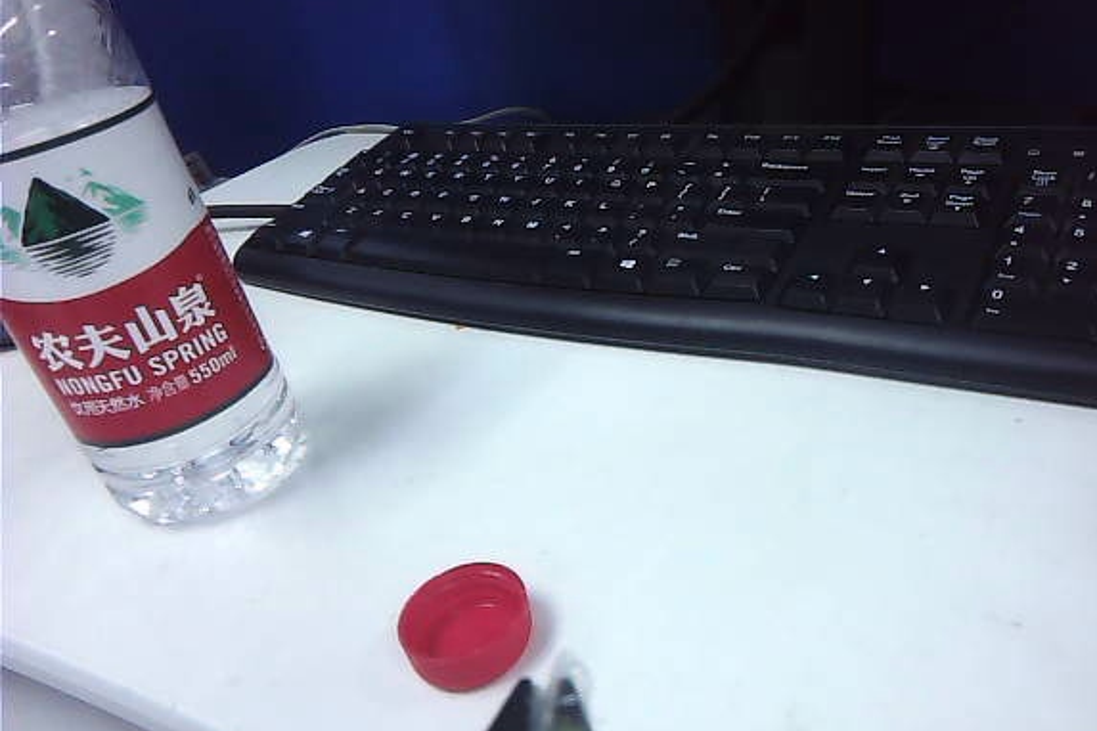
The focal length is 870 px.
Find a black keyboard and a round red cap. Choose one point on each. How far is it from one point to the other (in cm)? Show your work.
Black keyboard: pixel (1015, 263), depth ~ 29.7 cm
Round red cap: pixel (466, 622), depth ~ 22.5 cm
Offset in the image plane ~ 20.1 cm
Depth offset = 29.7 - 22.5 = 7.2 cm
Total distance = sqrt(offset in the image plane**2 + depth offset**2) = sqrt(20.1**2 + 7.2**2) = 21.4 cm
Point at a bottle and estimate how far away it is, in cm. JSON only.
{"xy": [125, 310], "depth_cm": 24.1}
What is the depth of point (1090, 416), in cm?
26.3
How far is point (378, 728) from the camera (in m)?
0.209
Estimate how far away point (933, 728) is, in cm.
18.8
